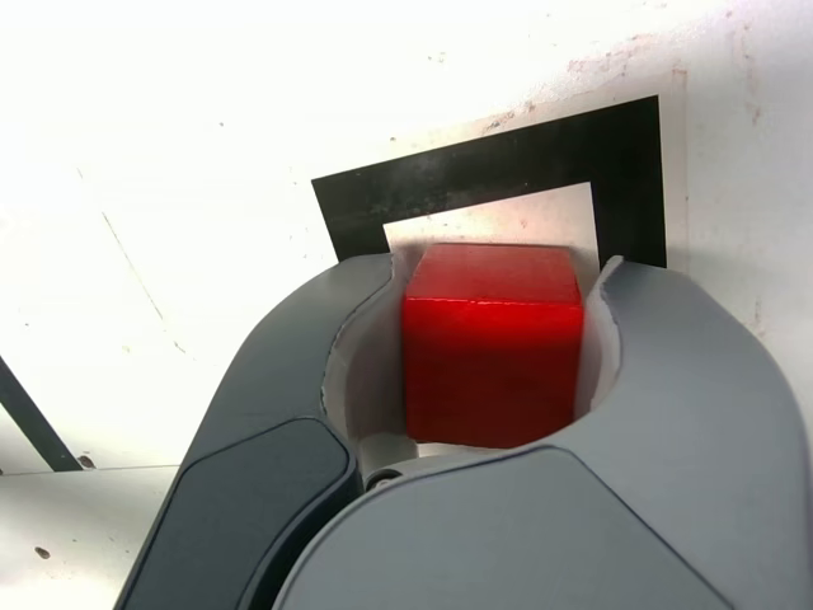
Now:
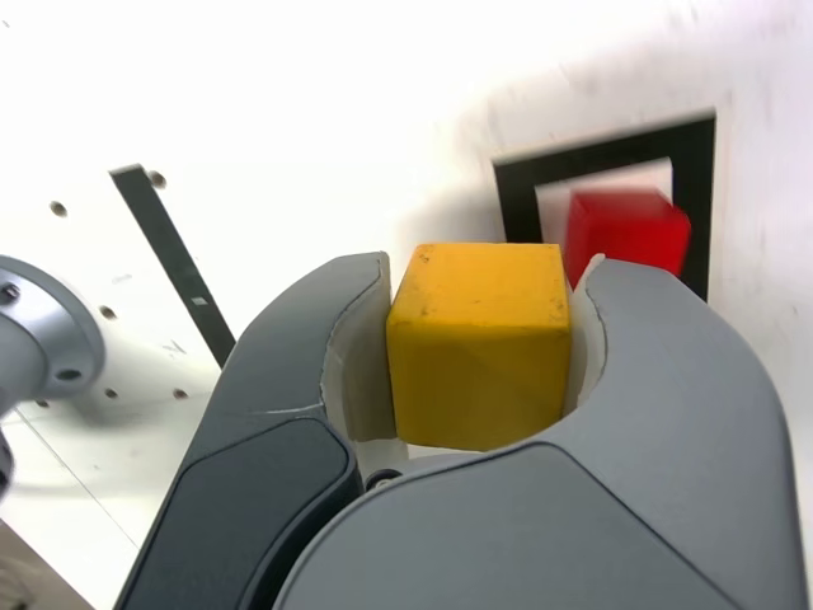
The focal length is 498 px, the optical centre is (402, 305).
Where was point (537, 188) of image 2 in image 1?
[384, 220]
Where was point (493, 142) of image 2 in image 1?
[306, 149]
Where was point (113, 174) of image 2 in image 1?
out of view
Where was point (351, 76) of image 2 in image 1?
[90, 49]
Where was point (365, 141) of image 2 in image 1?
[130, 148]
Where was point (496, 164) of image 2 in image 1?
[316, 182]
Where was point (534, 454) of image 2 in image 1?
on the gripper
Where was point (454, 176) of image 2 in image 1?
[260, 199]
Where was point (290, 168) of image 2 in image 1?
[45, 185]
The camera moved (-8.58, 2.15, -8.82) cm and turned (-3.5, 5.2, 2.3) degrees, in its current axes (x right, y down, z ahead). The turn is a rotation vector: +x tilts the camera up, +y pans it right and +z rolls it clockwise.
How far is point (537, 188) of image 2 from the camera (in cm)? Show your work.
Match in image 1: (384, 220)
Lens distortion: small
Without the rotation = (384, 220) rotated by (3.5, -5.2, -2.3) degrees = (334, 189)
Disparity in x = 334 - 537 = -203 px
Pixels from centre = 334 - 402 = -68 px
Depth = (focal length * move right - pixels from centre * move ahead) / disparity = (498 * (-8.58) - (-68) * (-8.82)) / (-203) = (-4272.84 - 599.76) / (-203) = -4872.6 / (-203) = 24.0 cm
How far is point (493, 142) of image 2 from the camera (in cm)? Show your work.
Match in image 1: (306, 149)
Lens distortion: small
Without the rotation = (306, 149) rotated by (3.5, -5.2, -2.3) degrees = (248, 116)
Disparity in x = 248 - 493 = -245 px
Pixels from centre = 248 - 402 = -154 px
Depth = (focal length * move right - pixels from centre * move ahead) / disparity = (498 * (-8.58) - (-154) * (-8.82)) / (-245) = (-4272.84 - 1358.28) / (-245) = -5631.12 / (-245) = 23.0 cm
